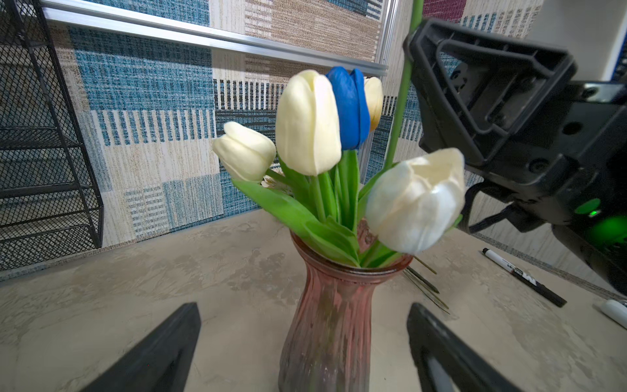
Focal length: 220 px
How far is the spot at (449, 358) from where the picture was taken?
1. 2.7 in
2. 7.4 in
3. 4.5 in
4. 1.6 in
1
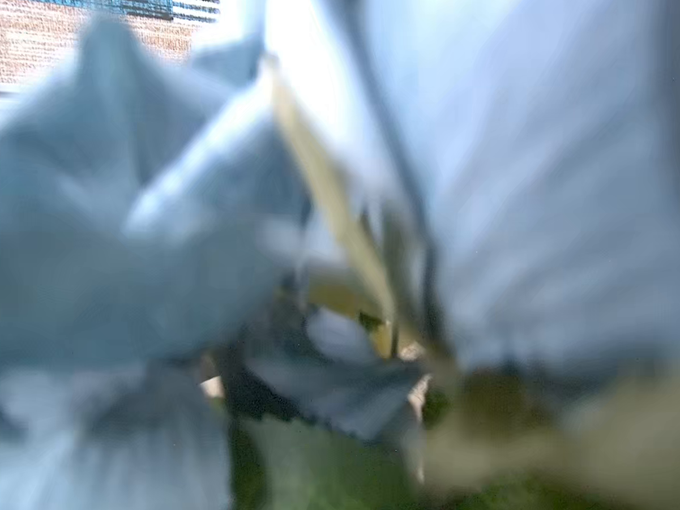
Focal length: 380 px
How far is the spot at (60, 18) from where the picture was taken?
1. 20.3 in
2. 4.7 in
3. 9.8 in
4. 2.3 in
1
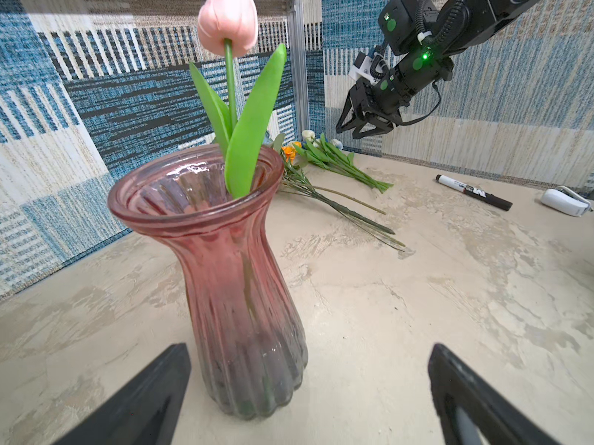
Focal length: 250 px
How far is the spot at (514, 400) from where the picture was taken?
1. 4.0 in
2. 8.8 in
2
